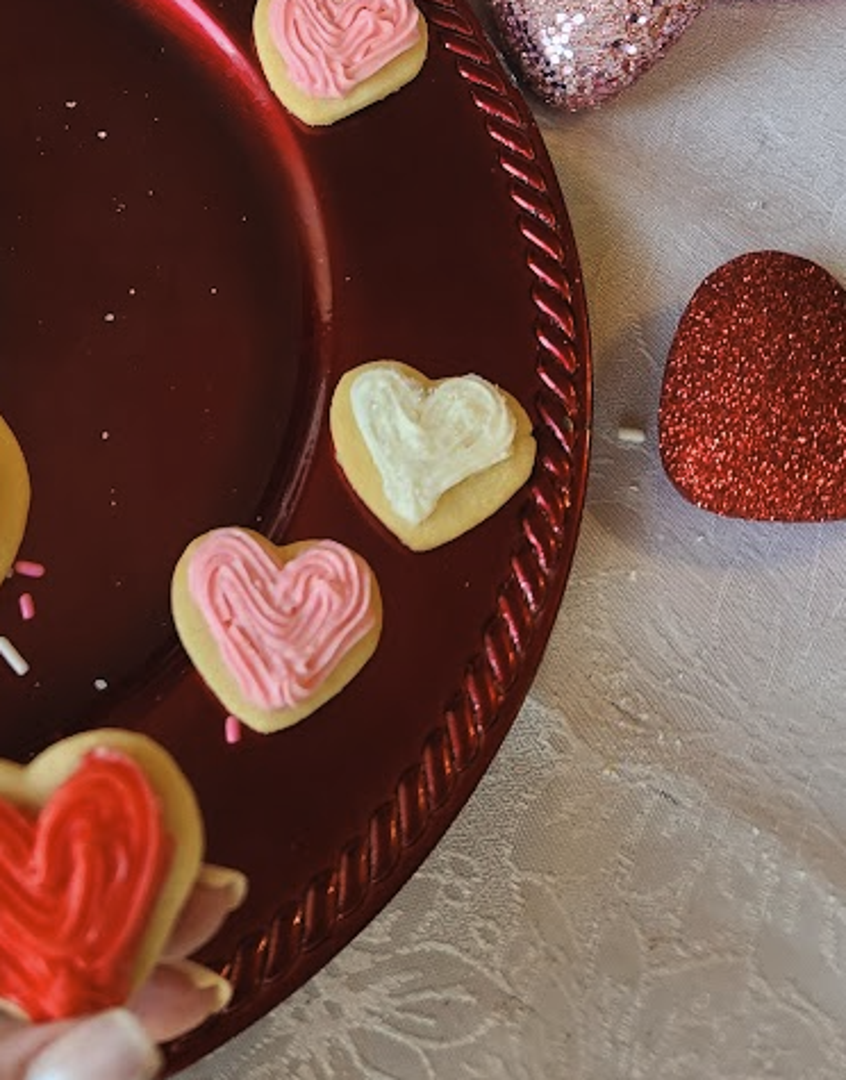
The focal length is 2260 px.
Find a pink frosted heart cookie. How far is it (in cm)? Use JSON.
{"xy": [274, 621], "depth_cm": 50.4}
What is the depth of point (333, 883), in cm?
50.4
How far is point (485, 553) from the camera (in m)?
0.52
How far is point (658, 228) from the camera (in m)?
0.59
